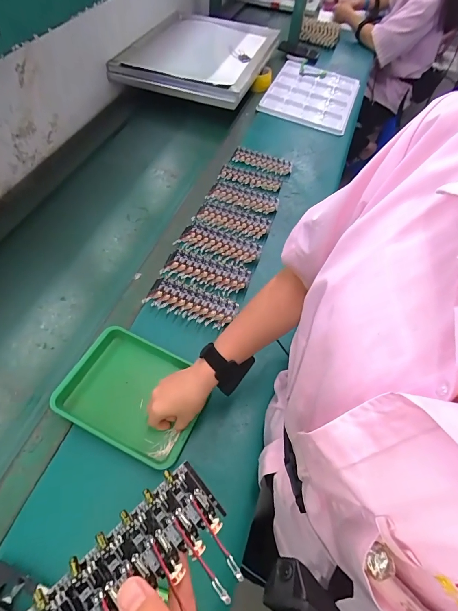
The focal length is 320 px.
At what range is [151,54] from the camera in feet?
3.26

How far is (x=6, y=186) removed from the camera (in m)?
0.79

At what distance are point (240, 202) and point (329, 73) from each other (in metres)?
0.74

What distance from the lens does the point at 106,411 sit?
0.51 metres

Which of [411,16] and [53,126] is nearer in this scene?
[53,126]

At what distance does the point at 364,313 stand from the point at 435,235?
0.211ft

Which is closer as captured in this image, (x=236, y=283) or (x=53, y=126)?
(x=236, y=283)

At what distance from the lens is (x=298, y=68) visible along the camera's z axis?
1.12m

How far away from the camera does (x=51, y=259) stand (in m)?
0.83

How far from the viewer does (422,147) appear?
218 millimetres

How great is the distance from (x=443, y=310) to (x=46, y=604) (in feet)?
0.83

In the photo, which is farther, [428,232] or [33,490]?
[33,490]

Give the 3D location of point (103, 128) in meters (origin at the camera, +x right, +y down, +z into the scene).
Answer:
(-0.361, -0.510, 0.914)

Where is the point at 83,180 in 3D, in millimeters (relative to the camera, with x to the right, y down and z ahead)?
(-398, -342, 867)

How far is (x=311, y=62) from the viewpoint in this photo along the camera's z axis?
116.0cm

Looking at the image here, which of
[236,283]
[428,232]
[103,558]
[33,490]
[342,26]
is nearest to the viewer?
[103,558]

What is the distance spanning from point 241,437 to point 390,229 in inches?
15.90

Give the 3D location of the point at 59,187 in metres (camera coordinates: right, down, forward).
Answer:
(-0.451, -0.313, 0.840)

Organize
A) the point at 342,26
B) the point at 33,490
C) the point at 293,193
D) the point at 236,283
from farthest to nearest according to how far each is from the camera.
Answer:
the point at 342,26 → the point at 293,193 → the point at 236,283 → the point at 33,490

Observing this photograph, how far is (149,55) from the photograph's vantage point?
99.4 centimetres

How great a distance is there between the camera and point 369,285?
0.22 m

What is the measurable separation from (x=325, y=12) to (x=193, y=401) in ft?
5.67

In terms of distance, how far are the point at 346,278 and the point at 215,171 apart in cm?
71.3
